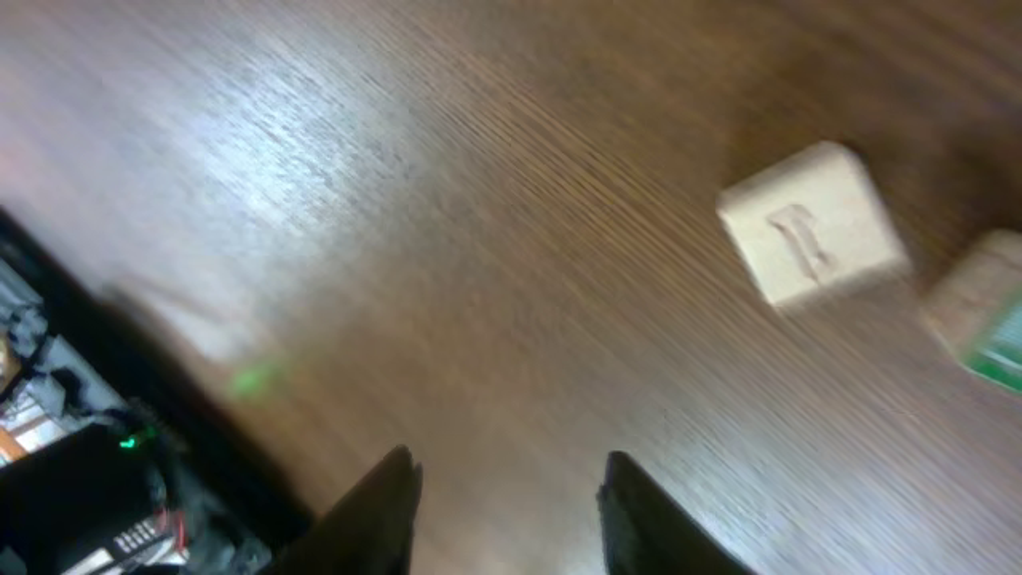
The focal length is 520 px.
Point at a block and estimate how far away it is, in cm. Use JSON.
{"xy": [804, 214], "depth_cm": 12.6}
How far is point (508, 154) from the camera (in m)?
0.18
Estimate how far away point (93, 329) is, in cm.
30.8
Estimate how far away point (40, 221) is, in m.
0.32
